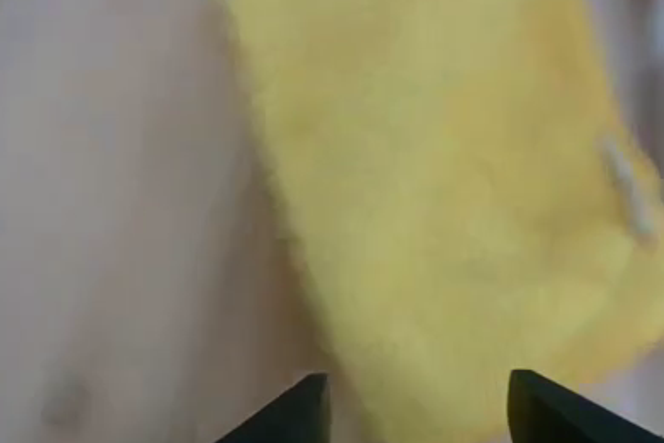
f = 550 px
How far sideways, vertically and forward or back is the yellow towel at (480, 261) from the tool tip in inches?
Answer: Right 0.9 in, up 0.5 in, forward 2.1 in.
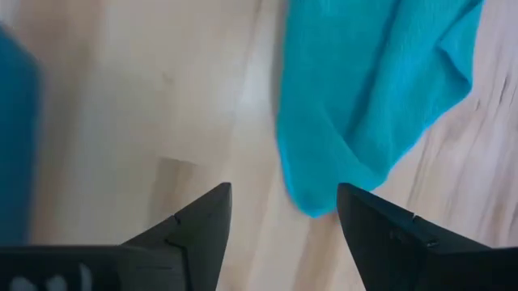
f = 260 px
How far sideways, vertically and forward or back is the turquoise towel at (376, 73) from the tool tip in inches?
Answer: Right 3.6 in, up 1.4 in, forward 5.5 in.
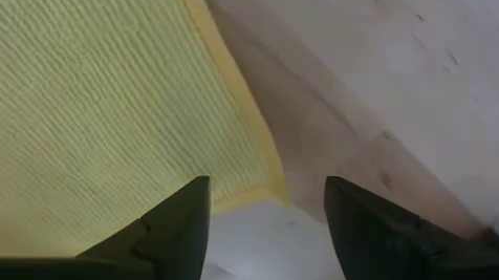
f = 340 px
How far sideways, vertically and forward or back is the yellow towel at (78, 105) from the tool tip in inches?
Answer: Left 2.3 in, up 1.1 in, forward 0.0 in.
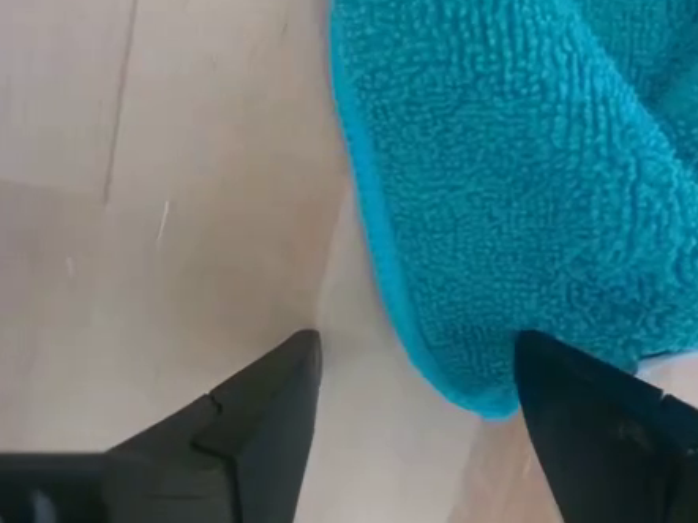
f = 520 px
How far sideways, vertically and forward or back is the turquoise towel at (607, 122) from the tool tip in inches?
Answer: Right 1.3 in, up 1.8 in, forward 0.1 in.
